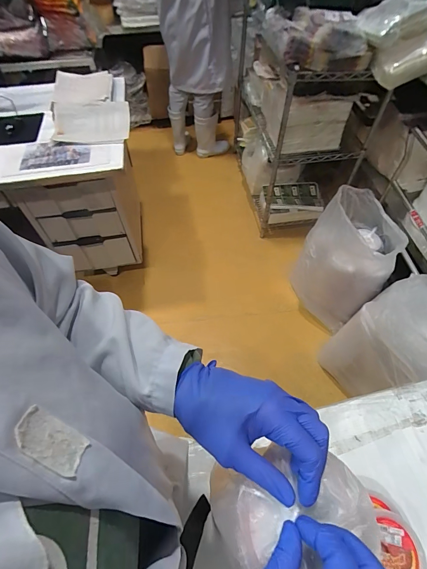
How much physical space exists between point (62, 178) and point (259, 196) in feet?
3.676

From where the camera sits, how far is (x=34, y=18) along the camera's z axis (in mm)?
1355

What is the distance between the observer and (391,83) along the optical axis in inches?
44.13

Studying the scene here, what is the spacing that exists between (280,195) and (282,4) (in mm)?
833

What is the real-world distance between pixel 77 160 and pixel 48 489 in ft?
3.818

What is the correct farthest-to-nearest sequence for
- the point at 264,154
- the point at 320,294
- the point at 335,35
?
the point at 264,154, the point at 320,294, the point at 335,35

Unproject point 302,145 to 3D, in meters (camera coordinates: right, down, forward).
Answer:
(0.422, -0.654, 1.441)

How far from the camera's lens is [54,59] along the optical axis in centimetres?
142.6

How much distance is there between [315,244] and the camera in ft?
4.287

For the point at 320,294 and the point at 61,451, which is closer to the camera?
the point at 61,451

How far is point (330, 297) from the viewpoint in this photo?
1.421 m

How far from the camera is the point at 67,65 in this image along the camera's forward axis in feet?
4.833

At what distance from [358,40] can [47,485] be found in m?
1.447

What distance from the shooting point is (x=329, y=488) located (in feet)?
0.885

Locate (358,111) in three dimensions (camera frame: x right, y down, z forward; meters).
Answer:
(0.714, -0.853, 1.505)

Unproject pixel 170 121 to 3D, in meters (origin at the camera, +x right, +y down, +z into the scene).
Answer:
(-0.324, -1.231, 2.310)

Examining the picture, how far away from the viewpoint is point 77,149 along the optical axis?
110.5 cm

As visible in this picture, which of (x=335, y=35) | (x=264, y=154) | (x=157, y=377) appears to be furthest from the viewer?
(x=264, y=154)

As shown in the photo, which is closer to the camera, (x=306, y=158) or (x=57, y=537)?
(x=57, y=537)

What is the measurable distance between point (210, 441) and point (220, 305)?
141.6cm

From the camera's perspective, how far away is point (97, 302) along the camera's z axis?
349 millimetres

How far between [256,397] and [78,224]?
123.2cm

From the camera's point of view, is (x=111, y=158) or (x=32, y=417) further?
(x=111, y=158)
